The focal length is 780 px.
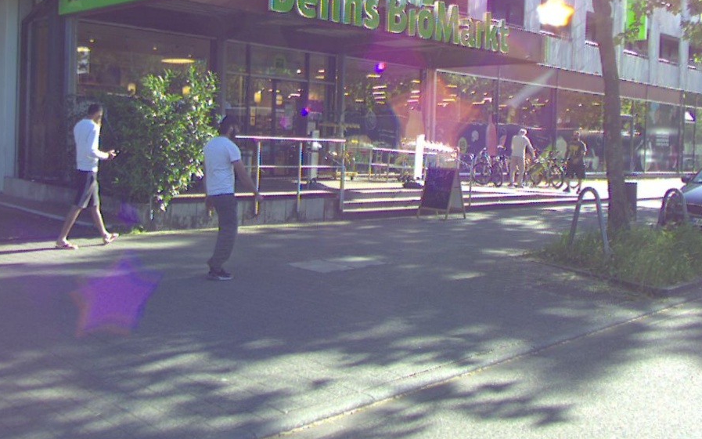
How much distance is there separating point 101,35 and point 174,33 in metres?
1.64

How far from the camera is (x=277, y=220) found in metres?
13.2

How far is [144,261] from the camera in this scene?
850 centimetres

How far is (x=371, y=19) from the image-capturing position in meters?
15.0

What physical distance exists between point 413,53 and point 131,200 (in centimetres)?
1087

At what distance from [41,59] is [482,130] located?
584 inches

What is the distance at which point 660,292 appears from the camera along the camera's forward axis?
344 inches

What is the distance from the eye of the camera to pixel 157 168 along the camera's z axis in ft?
36.5

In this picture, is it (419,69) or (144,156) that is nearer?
(144,156)

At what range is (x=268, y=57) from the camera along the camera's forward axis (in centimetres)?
1857

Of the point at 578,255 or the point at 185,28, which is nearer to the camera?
the point at 578,255

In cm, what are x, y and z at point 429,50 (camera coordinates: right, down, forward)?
(189, -401, 1948)

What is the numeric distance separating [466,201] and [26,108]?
31.6 feet

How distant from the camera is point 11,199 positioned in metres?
12.9

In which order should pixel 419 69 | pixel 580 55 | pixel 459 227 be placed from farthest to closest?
pixel 580 55
pixel 419 69
pixel 459 227

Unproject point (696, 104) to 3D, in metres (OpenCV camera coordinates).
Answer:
(16.55, -5.53, 41.02)

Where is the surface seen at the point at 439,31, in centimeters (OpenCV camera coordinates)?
(184, -383, 1678)

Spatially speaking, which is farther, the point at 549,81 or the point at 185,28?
the point at 549,81

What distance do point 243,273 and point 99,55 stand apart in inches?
584

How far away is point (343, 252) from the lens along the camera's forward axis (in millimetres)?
10154

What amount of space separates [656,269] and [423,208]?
7.36 metres

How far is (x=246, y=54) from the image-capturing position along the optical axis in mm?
17970

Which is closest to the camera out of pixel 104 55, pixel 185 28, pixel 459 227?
pixel 459 227
